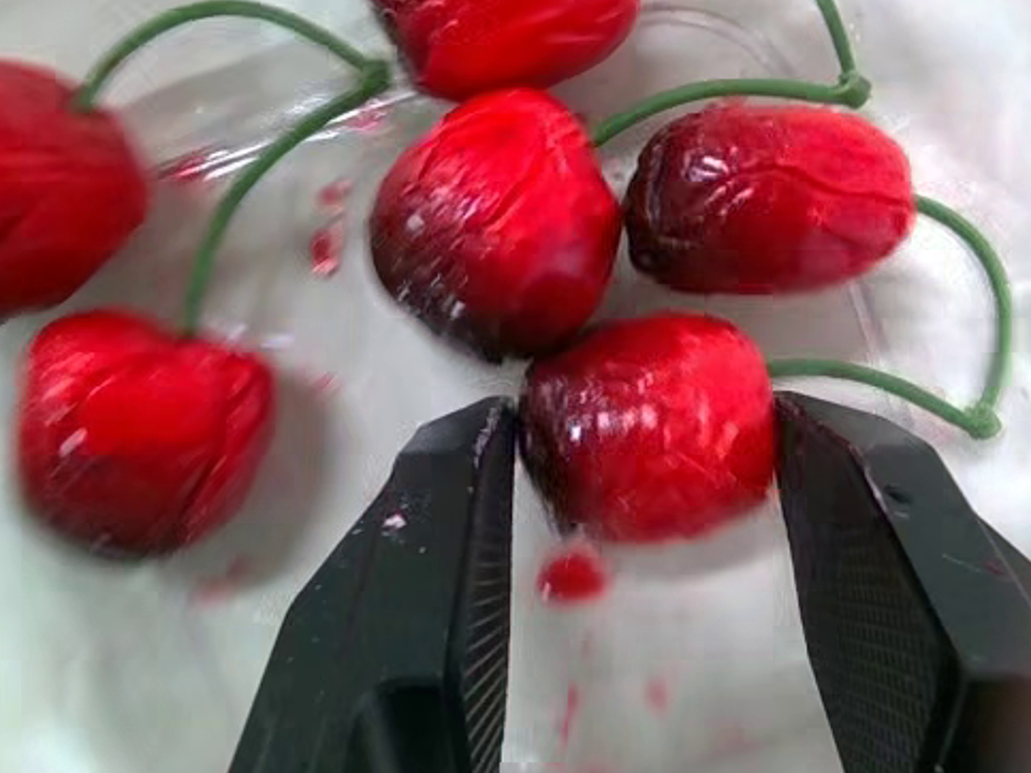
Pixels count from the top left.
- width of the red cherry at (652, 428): 0.03 meters
